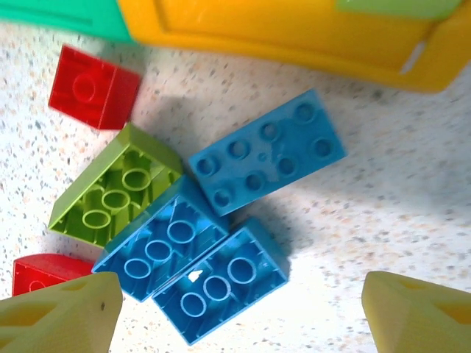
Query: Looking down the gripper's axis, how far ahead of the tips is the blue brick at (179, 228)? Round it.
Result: 2 in
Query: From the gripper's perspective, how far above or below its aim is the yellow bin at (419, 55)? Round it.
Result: up by 3 in
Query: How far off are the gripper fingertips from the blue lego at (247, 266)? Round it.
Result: 2 in
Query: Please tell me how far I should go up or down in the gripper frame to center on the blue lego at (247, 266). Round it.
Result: down by 1 in
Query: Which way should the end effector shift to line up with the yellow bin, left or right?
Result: right
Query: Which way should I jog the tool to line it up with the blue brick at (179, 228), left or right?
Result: left
